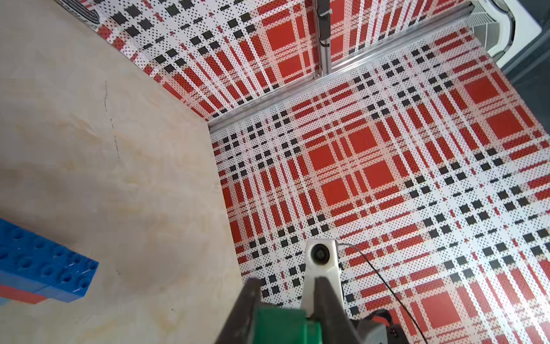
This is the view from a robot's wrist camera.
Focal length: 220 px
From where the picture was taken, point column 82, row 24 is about 40 cm away.
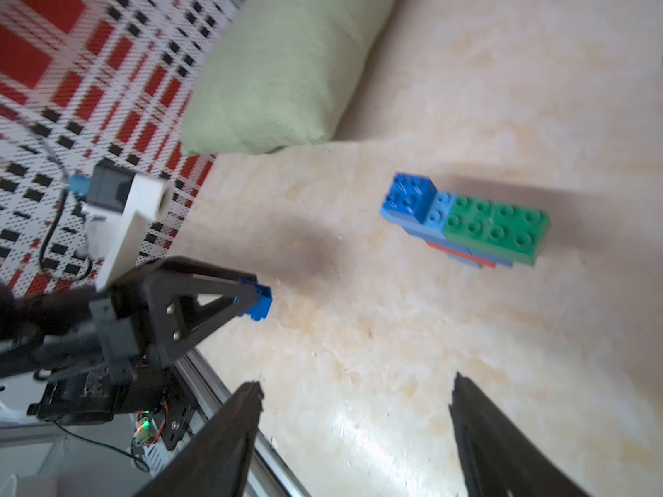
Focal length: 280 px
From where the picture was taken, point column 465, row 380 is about 9 cm away.
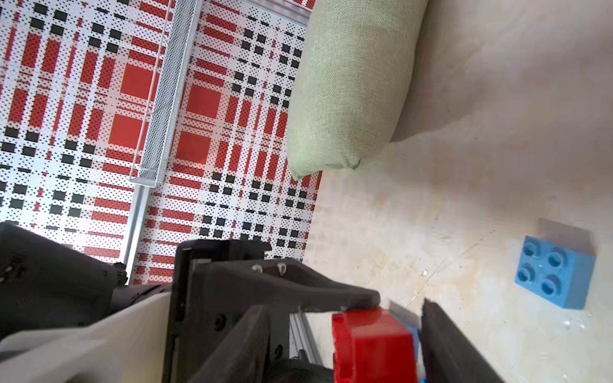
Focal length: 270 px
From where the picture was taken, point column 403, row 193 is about 36 cm away.
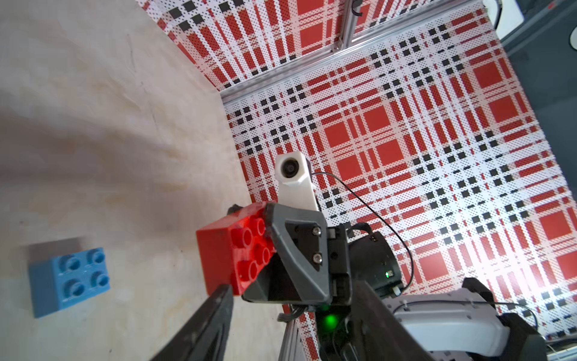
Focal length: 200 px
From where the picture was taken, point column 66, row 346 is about 14 cm away.
